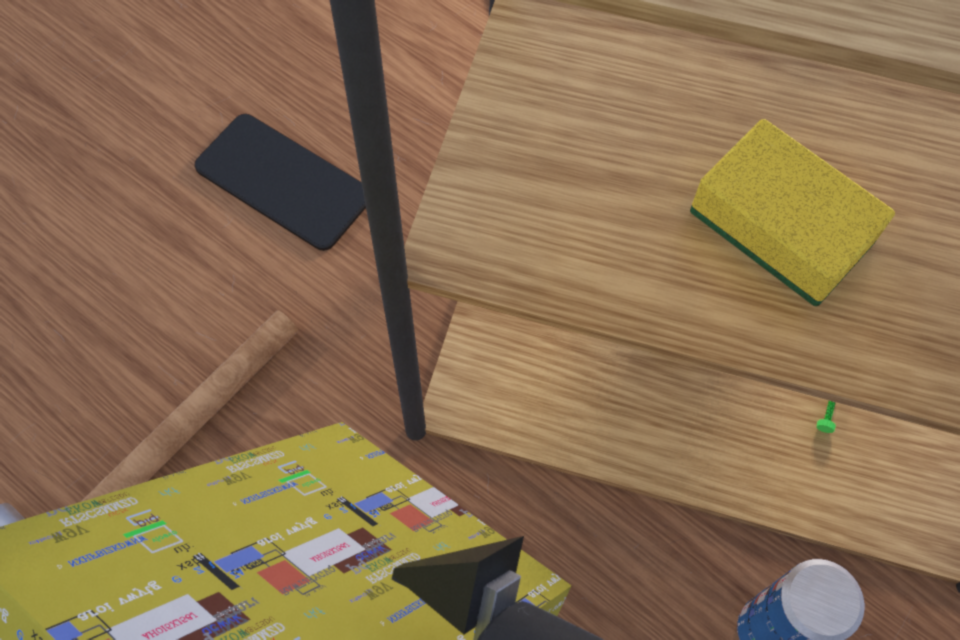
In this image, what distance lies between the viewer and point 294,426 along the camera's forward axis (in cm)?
86.4

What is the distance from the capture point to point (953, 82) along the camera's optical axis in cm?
35.2

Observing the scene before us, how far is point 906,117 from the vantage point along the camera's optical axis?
663mm

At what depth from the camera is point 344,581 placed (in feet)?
1.480

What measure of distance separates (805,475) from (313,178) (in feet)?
1.622

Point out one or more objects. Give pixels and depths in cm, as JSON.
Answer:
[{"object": "can", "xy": [805, 605], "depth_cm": 67.5}, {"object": "sponge", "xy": [790, 211], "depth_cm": 59.2}]

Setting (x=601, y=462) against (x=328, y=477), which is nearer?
(x=328, y=477)

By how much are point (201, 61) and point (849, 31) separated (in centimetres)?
78.7

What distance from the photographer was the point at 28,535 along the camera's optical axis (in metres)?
0.407

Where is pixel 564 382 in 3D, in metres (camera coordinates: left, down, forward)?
(-0.070, 0.052, 0.872)

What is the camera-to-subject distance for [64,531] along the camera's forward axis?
16.41 inches

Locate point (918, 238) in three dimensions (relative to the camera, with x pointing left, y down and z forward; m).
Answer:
(-0.260, -0.048, 0.626)

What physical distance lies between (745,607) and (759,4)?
0.545 metres

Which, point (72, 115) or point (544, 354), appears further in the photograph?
point (72, 115)

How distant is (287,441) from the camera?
53.8 cm

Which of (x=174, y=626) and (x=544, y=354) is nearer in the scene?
(x=174, y=626)

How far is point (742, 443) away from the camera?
0.851 m

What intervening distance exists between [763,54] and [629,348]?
287 mm
